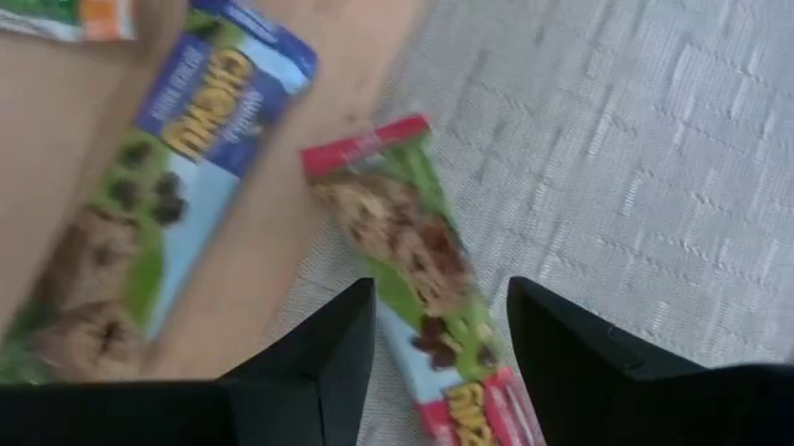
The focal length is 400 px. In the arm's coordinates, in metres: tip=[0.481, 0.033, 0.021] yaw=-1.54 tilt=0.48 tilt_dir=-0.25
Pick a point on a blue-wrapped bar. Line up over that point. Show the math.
Blue-wrapped bar: pixel (150, 211)
Going straight down, the gripper lands at: (435, 291)
Error right in the picture ≈ -0.077 m
Error up in the picture ≈ 0.020 m
Picture right, in the arm's axes = (cos(yaw), sin(yaw)) = (cos(-1.54), sin(-1.54)) = (0.031, -1.000)
Picture up, in the arm's axes = (-sin(yaw), cos(yaw)) = (1.000, 0.031)
Move = error right × picture right + error up × picture up = -0.077 × (0.031, -1.000) + 0.020 × (1.000, 0.031) = (0.018, 0.078) m
Target = tip + move = (0.481, 0.033) + (0.018, 0.078) = (0.499, 0.111) m
Distance to move = √(0.018² + 0.078²) = 0.080 m
Already lined up (within 0.02 m)? 0.080 ≥ 0.02, so no
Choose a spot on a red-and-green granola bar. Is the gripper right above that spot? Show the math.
Red-and-green granola bar: pixel (416, 273)
Going straight down, the gripper lands at: (435, 291)
Error right in the picture ≈ -0.006 m
Error up in the picture ≈ 0.005 m
Picture right, in the arm's axes = (cos(yaw), sin(yaw)) = (cos(-1.54), sin(-1.54)) = (0.031, -1.000)
Picture up, in the arm's axes = (-sin(yaw), cos(yaw)) = (1.000, 0.031)
Move = error right × picture right + error up × picture up = -0.006 × (0.031, -1.000) + 0.005 × (1.000, 0.031) = (0.005, 0.006) m
Target = tip + move = (0.481, 0.033) + (0.005, 0.006) = (0.486, 0.039) m
Distance to move = √(0.005² + 0.006²) = 0.008 m
Lined up (within 0.02 m)? 0.008 < 0.02, so yes
